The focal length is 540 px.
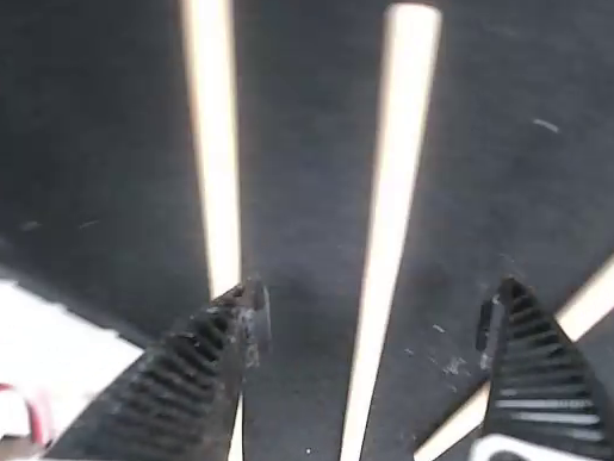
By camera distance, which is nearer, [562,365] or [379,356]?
[562,365]

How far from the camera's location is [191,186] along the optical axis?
0.14 metres

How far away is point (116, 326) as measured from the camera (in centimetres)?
16.6

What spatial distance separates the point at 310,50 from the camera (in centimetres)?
11.5

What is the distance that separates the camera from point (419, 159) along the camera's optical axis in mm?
126

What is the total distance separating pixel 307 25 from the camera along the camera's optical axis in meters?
0.11

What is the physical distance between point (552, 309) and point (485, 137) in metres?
0.05

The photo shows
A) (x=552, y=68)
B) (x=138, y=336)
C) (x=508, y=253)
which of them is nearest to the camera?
(x=552, y=68)

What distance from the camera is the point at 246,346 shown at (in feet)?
0.39

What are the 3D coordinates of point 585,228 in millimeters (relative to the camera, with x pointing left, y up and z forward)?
(-67, 1, 130)

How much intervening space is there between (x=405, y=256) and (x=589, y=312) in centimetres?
5.1

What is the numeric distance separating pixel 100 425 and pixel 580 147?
0.11 meters

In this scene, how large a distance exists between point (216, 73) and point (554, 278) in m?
0.10

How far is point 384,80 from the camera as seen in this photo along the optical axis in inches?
4.61

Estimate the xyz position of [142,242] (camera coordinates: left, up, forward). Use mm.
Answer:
(45, -3, 149)

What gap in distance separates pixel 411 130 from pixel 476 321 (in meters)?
0.06

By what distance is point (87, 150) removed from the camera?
0.14 meters

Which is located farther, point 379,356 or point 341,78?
point 379,356

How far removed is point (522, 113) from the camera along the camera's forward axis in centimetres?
11.7

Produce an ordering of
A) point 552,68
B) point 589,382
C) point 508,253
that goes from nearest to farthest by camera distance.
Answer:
point 589,382, point 552,68, point 508,253

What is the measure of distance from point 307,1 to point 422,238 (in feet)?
0.21

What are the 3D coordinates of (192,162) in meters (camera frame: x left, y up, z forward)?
(0.028, 0.017, 0.134)

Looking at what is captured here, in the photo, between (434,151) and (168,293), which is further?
(168,293)
